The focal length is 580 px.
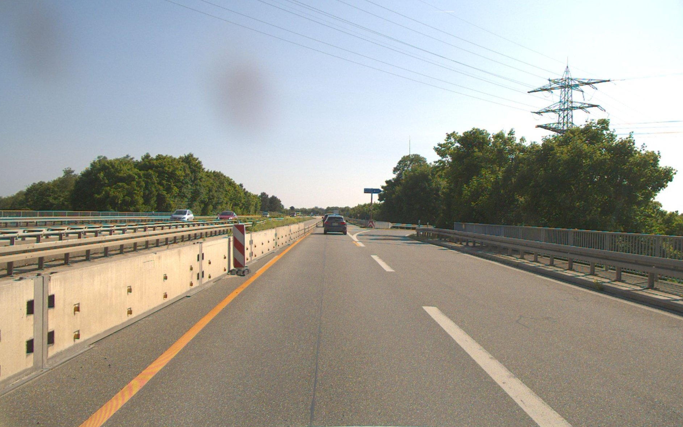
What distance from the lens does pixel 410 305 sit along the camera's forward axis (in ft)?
32.2

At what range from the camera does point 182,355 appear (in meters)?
6.33

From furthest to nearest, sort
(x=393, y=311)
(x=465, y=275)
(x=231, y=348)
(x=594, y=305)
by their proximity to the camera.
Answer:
(x=465, y=275) > (x=594, y=305) > (x=393, y=311) > (x=231, y=348)

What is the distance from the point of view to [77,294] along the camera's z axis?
625 cm

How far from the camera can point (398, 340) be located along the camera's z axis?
278 inches

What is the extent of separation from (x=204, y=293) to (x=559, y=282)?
7.91 m

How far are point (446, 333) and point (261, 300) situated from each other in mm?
3836

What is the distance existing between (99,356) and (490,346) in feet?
14.2

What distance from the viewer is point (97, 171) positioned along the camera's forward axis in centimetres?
7639

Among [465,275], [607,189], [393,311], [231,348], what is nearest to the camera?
[231,348]

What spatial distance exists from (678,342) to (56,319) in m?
7.10

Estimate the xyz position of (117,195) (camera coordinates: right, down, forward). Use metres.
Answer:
(-27.01, -2.10, 70.60)

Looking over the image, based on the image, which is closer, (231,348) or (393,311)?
(231,348)

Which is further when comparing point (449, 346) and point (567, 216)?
point (567, 216)

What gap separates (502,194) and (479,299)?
95.1 feet

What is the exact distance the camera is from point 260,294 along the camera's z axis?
10856 mm

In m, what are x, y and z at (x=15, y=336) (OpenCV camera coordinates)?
(-2.85, 1.02, 5.14)

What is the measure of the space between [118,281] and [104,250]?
12.8 m

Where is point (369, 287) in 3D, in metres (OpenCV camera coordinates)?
(0.58, 1.46, 12.09)

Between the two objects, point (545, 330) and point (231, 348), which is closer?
point (231, 348)

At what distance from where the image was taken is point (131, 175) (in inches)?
2942

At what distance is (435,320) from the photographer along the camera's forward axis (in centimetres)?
847

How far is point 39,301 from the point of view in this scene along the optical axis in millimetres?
5464
